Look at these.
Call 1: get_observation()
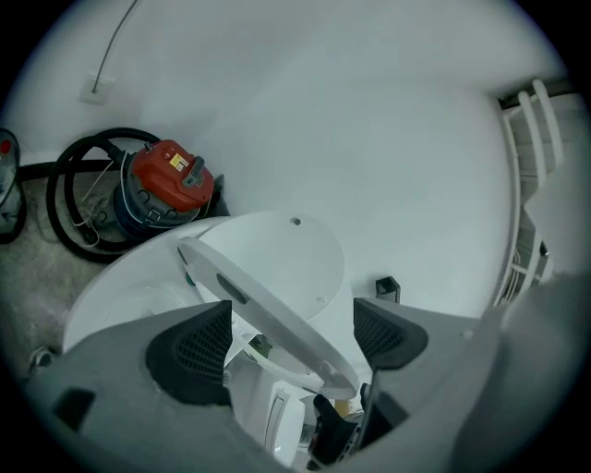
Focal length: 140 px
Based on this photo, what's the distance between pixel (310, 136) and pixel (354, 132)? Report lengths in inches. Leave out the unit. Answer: 8.3
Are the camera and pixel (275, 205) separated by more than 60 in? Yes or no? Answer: No
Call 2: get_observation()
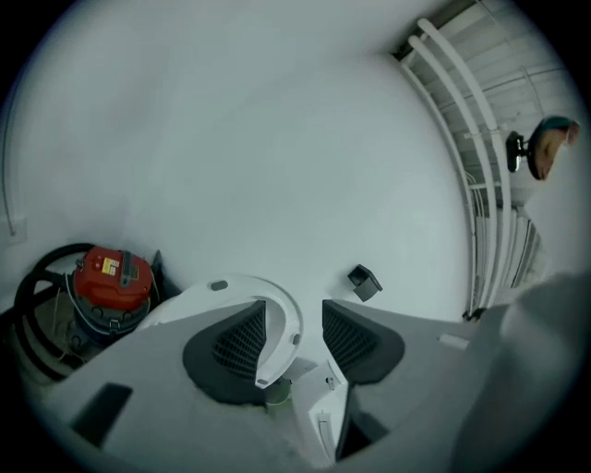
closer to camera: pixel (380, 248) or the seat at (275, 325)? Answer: seat at (275, 325)
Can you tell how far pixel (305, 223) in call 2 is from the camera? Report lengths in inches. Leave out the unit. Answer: 26.1
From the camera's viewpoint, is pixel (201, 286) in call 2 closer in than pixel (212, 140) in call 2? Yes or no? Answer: Yes
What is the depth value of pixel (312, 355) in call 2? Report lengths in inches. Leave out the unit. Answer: 31.8
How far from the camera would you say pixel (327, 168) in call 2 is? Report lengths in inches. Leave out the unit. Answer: 25.2
